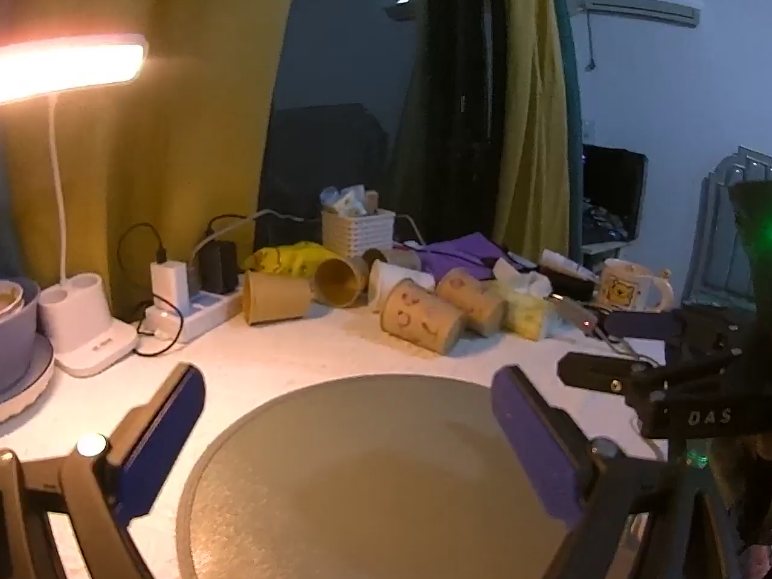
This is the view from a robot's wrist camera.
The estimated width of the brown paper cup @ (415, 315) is 5.8cm.
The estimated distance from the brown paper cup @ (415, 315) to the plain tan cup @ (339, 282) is 16.6cm.
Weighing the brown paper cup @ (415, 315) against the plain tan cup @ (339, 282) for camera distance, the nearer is the brown paper cup.
